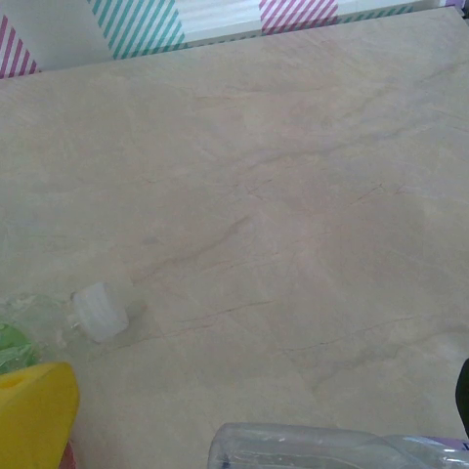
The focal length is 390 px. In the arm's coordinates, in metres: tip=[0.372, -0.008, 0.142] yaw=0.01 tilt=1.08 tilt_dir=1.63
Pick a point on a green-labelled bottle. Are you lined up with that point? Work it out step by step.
Green-labelled bottle: pixel (2, 342)
Spot straight below the gripper: (287, 435)
Gap right in the picture ≈ -0.144 m
Gap up in the picture ≈ 0.043 m
Picture right, in the arm's axes = (cos(yaw), sin(yaw)) = (cos(0.01), sin(0.01)) = (1.000, 0.010)
Picture up, in the arm's axes = (-sin(yaw), cos(yaw)) = (-0.010, 1.000)
Move = gap right * picture right + gap up * picture up = -0.144 * (1.000, 0.010) + 0.043 * (-0.010, 1.000) = (-0.144, 0.042) m
Goal = tip + move = (0.372, -0.008) + (-0.144, 0.042) = (0.228, 0.034) m
Length of the move = sqrt((-0.144)^2 + 0.042^2) = 0.150 m
Lined up (within 0.02 m)? 0.150 >= 0.02, so no
